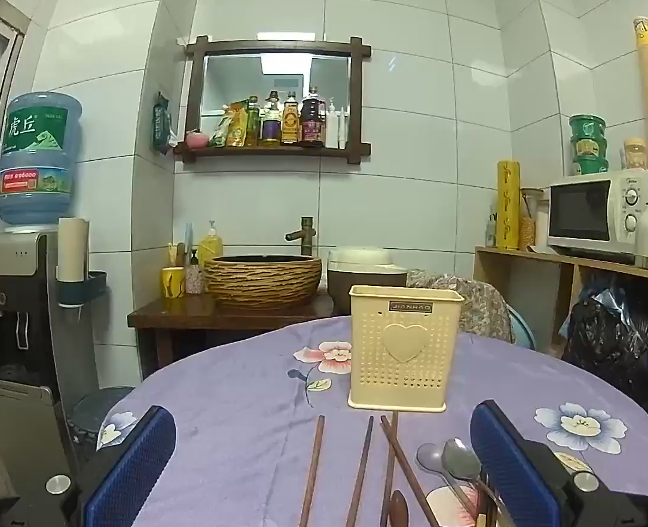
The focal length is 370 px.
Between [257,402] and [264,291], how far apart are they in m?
0.586

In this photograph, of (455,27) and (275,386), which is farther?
(455,27)

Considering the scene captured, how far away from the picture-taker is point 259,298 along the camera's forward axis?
3.389 ft

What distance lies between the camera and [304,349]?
677 mm

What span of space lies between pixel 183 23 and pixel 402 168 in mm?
1131

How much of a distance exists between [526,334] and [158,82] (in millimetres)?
1612

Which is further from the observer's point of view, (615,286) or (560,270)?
(560,270)

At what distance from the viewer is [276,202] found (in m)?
1.435

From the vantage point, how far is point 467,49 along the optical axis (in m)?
1.451

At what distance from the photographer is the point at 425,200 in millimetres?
1492

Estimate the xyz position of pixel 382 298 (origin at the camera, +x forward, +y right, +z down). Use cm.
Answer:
(43.4, 7.0, 4.1)

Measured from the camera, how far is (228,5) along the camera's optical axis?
1337mm

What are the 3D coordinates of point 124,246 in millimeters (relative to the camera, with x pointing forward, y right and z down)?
(999, -603, -65)

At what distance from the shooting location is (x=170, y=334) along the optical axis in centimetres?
99.5

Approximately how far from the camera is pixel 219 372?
0.549 metres

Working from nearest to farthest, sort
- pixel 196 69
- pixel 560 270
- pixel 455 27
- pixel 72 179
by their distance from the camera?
pixel 72 179 → pixel 560 270 → pixel 196 69 → pixel 455 27

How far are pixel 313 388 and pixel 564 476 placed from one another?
0.469 metres
